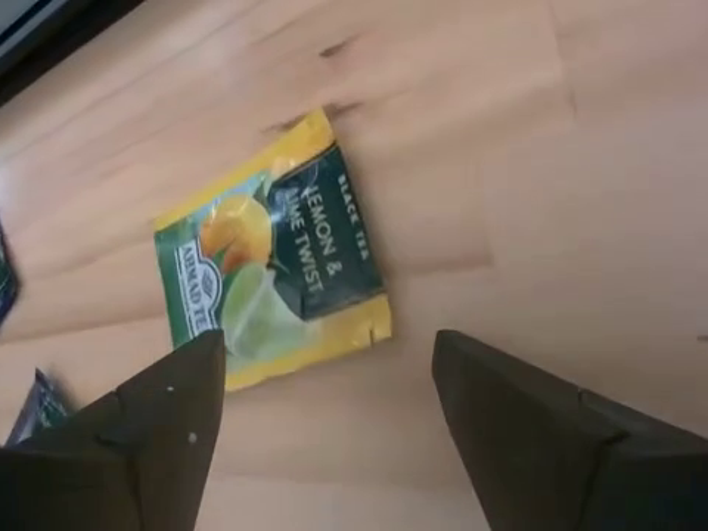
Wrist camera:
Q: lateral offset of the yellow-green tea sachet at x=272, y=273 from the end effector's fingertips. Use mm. 16 millimetres to the left
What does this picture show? A lemon and lime flavoured black tea sachet lies on a wooden surface in front of a gripper's two fingers, with parts of other dark items at the left edge.
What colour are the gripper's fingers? Black or dark grey
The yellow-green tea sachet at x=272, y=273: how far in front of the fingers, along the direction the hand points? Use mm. about 34 millimetres
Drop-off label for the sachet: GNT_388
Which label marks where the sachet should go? GNT_388
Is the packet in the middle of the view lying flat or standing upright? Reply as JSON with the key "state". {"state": "lying flat"}
